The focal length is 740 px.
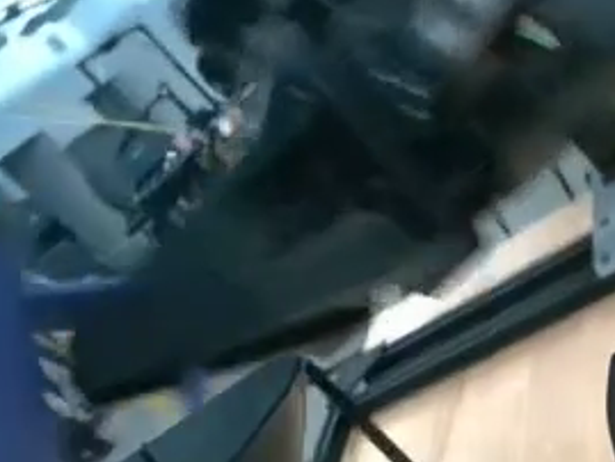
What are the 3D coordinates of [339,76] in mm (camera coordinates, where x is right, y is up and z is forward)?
(7, 31, 149)

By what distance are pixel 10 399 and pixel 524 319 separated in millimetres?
505

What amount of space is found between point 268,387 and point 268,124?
3.01 inches

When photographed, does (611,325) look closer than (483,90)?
No

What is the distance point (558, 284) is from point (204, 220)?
48.4 centimetres

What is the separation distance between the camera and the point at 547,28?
12.1 cm

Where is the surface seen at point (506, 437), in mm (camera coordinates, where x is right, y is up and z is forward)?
(140, -146, 503)

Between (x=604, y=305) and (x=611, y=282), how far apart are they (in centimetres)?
1.8

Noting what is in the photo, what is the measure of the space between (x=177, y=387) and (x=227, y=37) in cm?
10.6

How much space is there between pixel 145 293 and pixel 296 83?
53 mm

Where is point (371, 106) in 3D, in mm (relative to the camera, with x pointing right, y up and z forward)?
(13, 25, 147)

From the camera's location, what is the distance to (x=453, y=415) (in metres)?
0.576

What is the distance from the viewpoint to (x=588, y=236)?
59.0cm

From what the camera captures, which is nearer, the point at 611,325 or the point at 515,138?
the point at 515,138

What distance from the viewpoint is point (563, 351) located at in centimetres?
53.1

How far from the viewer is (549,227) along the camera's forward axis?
2.205ft

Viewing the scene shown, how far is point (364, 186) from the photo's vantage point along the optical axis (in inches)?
6.03

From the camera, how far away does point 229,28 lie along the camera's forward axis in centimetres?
21.4

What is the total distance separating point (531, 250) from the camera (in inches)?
26.30

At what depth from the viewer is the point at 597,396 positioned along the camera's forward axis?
465mm
